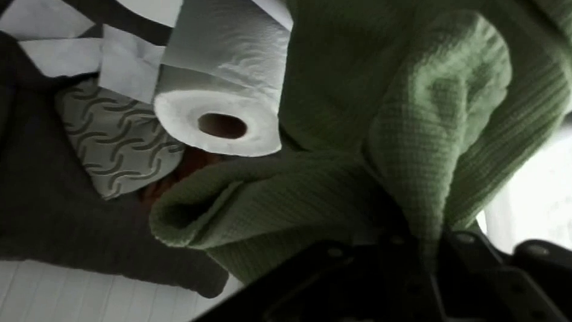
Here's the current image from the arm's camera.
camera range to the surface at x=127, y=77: 1.3 m.
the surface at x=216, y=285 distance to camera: 1.6 m.
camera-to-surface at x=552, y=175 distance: 0.9 m.
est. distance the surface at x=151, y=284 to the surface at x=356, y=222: 1.6 m.
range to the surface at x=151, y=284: 1.6 m.
